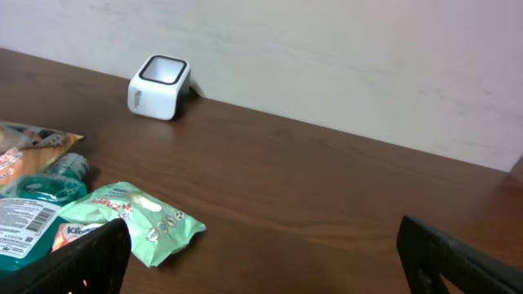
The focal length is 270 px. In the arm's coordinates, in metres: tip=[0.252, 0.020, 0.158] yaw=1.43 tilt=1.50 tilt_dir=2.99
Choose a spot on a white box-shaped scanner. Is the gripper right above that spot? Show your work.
White box-shaped scanner: pixel (159, 86)
Spot straight below the gripper: below the picture
Gap right in the picture ≈ -0.163 m
Gap up in the picture ≈ 0.382 m
Picture right, in the arm's axes = (cos(yaw), sin(yaw)) = (cos(1.43), sin(1.43)) = (0.140, 0.990)
Picture up, in the arm's axes = (-sin(yaw), cos(yaw)) = (-0.990, 0.140)
Move = gap right · picture right + gap up · picture up = -0.163 · (0.140, 0.990) + 0.382 · (-0.990, 0.140) = (-0.401, -0.108) m
Goal = tip + move = (0.252, 0.020) + (-0.401, -0.108) = (-0.149, -0.088) m
Length of the move = √((-0.401)² + (-0.108)²) = 0.415 m
Lined up (within 0.02 m)? 0.415 ≥ 0.02, so no
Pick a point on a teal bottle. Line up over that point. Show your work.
Teal bottle: pixel (41, 196)
Spot straight below the gripper: below the picture
Gap right in the picture ≈ -0.189 m
Gap up in the picture ≈ 0.127 m
Picture right, in the arm's axes = (cos(yaw), sin(yaw)) = (cos(1.43), sin(1.43)) = (0.140, 0.990)
Picture up, in the arm's axes = (-sin(yaw), cos(yaw)) = (-0.990, 0.140)
Move = gap right · picture right + gap up · picture up = -0.189 · (0.140, 0.990) + 0.127 · (-0.990, 0.140) = (-0.152, -0.169) m
Goal = tip + move = (0.252, 0.020) + (-0.152, -0.169) = (0.100, -0.149) m
Length of the move = √((-0.152)² + (-0.169)²) = 0.227 m
Lined up before the move (within 0.02 m)? 0.227 ≥ 0.02, so no
